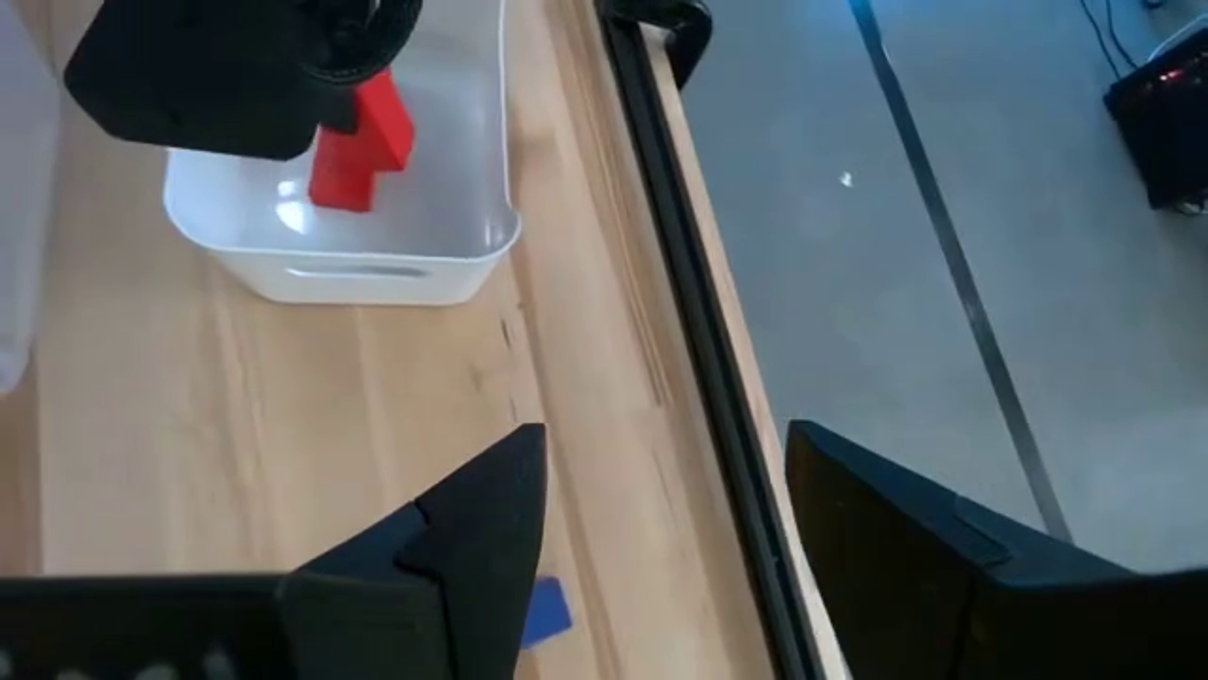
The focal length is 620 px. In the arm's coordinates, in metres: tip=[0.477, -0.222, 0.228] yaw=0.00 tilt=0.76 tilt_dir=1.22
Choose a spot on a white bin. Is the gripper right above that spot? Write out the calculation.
White bin: pixel (27, 82)
Going straight down, the gripper lands at: (499, 520)
Offset right in the picture ≈ -0.247 m
Offset up in the picture ≈ 0.203 m
Picture right, in the arm's axes = (cos(yaw), sin(yaw)) = (cos(0.00), sin(0.00)) = (1.000, 0.000)
Picture up, in the arm's axes = (-sin(yaw), cos(yaw)) = (0.000, 1.000)
Move = offset right × picture right + offset up × picture up = -0.247 × (1.000, 0.000) + 0.203 × (0.000, 1.000) = (-0.247, 0.203) m
Goal = tip + move = (0.477, -0.222) + (-0.247, 0.203) = (0.230, -0.019) m
Distance to move = √((-0.247)² + 0.203²) = 0.320 m
Lined up (within 0.02 m)? 0.320 ≥ 0.02, so no
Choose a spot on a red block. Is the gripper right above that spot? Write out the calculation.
Red block: pixel (370, 152)
Going straight down, the gripper lands at: (499, 520)
Offset right in the picture ≈ -0.084 m
Offset up in the picture ≈ 0.184 m
Picture right, in the arm's axes = (cos(yaw), sin(yaw)) = (cos(0.00), sin(0.00)) = (1.000, 0.000)
Picture up, in the arm's axes = (-sin(yaw), cos(yaw)) = (0.000, 1.000)
Move = offset right × picture right + offset up × picture up = -0.084 × (1.000, 0.000) + 0.184 × (0.000, 1.000) = (-0.084, 0.184) m
Goal = tip + move = (0.477, -0.222) + (-0.084, 0.184) = (0.393, -0.038) m
Distance to move = √((-0.084)² + 0.184²) = 0.202 m
Lined up (within 0.02 m)? 0.202 ≥ 0.02, so no
